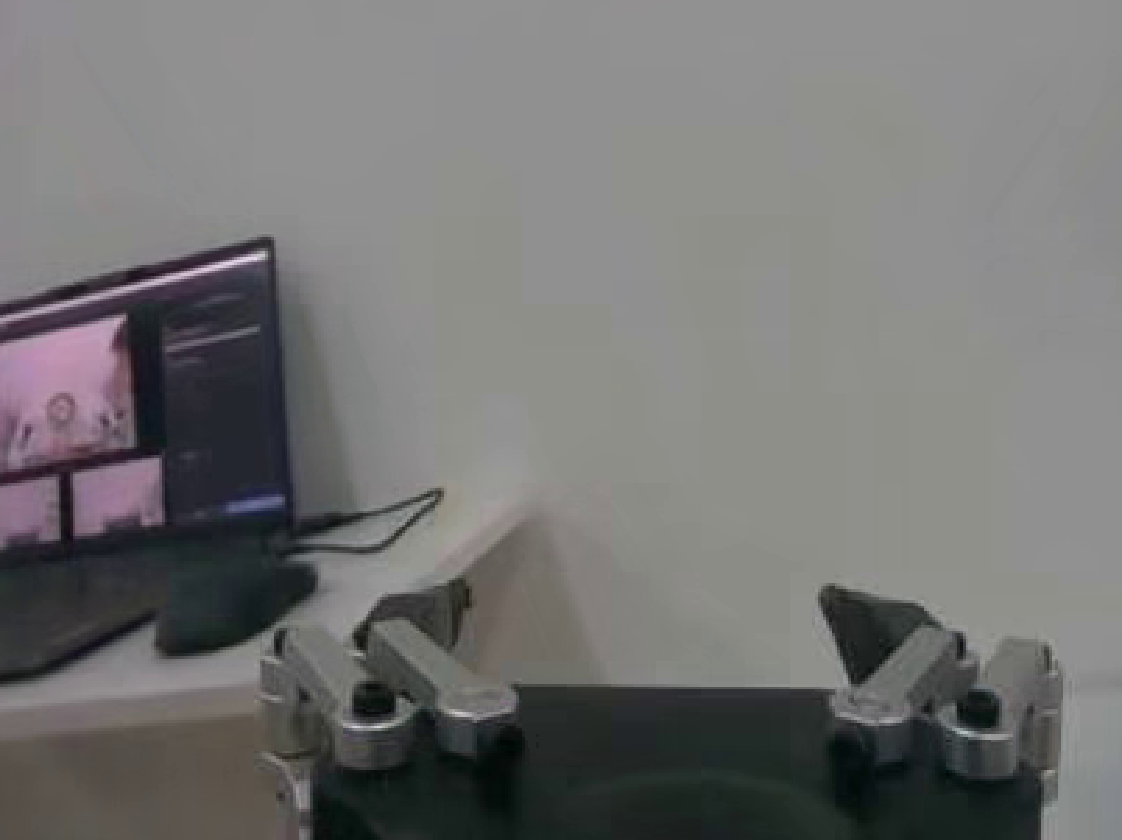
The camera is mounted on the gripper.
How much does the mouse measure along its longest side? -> About 3.5 inches
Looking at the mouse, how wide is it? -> About 1.7 inches
